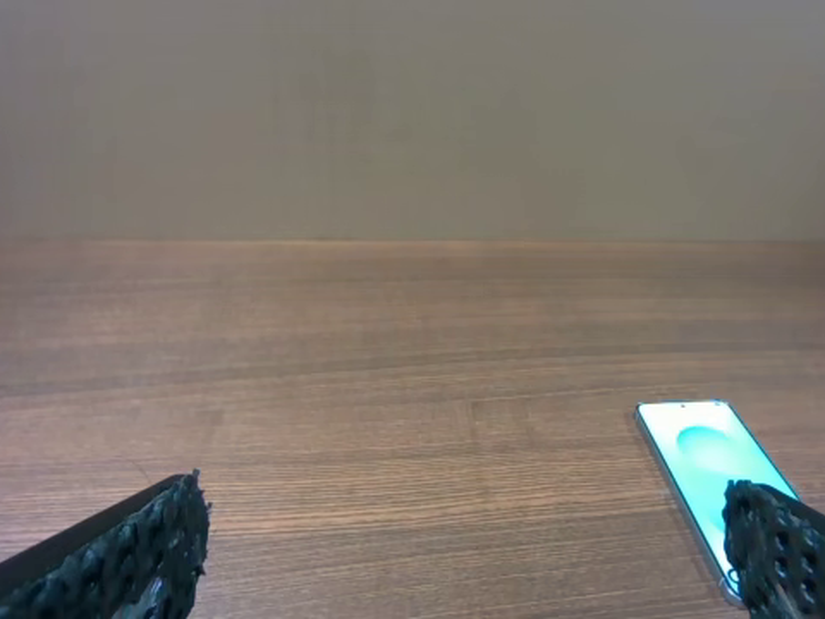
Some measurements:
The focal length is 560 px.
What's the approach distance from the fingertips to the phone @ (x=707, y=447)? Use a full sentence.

Only counting the approach direction, the phone @ (x=707, y=447) is forward of the fingertip plane by 8.3 inches.

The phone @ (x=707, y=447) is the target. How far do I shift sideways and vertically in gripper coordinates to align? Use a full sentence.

The gripper should go 5.8 inches to the right and 6.5 inches down.

